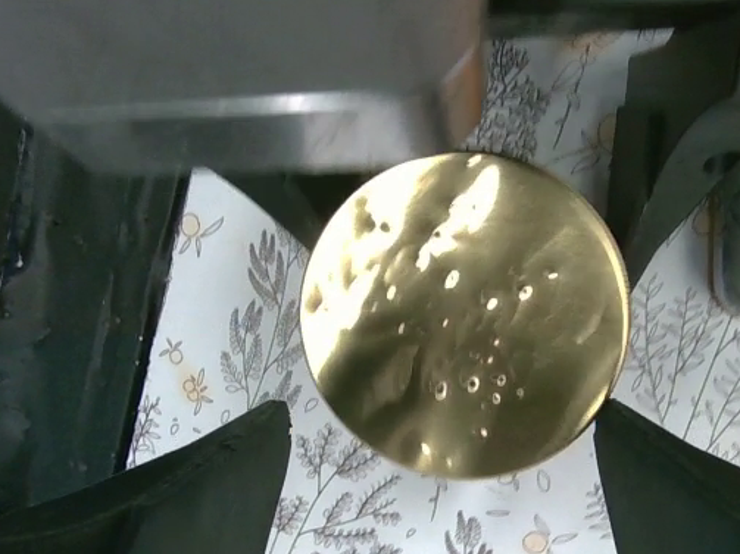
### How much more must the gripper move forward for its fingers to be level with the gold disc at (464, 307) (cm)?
Close to 1.5 centimeters.

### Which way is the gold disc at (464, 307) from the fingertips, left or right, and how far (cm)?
Close to 0.6 centimeters right.

